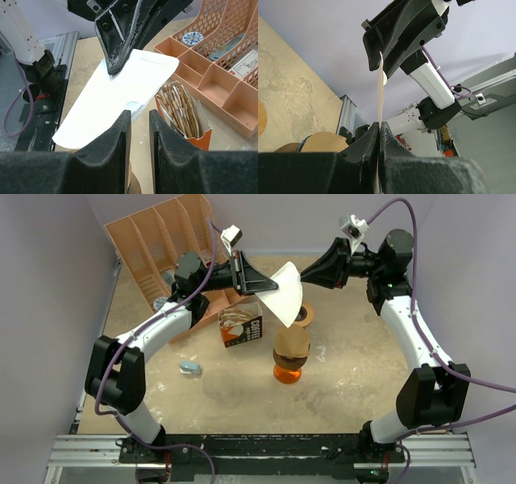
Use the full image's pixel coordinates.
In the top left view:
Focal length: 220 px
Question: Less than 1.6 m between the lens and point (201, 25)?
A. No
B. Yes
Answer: B. Yes

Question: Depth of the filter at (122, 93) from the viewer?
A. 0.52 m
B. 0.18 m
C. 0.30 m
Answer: B. 0.18 m

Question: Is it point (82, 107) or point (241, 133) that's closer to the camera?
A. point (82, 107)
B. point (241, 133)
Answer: A. point (82, 107)

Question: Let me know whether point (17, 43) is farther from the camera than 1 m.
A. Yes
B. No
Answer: B. No

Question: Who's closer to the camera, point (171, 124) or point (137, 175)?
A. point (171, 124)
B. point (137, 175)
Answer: A. point (171, 124)

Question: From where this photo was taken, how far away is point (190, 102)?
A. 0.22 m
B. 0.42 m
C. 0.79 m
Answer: B. 0.42 m

